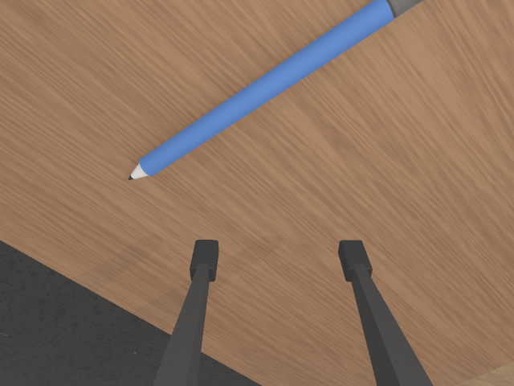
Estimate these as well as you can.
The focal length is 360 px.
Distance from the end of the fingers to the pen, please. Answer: About 2.7 inches
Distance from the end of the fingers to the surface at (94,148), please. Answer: About 3.9 inches
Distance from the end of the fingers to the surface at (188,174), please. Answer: About 2.3 inches
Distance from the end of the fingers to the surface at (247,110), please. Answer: About 2.3 inches
